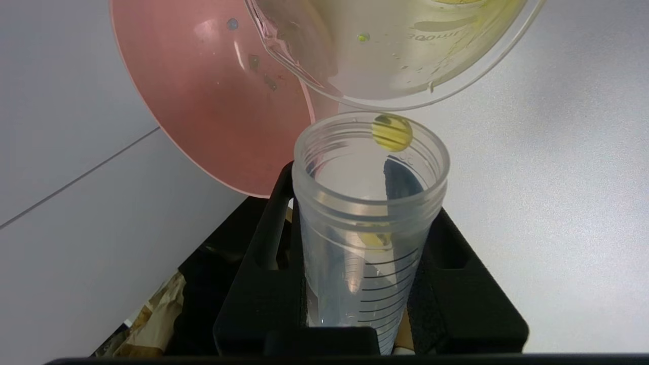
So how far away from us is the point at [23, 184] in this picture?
Around 10.9 inches.

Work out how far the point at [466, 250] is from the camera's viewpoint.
Looks like 3.2 inches.

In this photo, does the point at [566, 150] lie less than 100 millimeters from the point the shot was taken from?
no

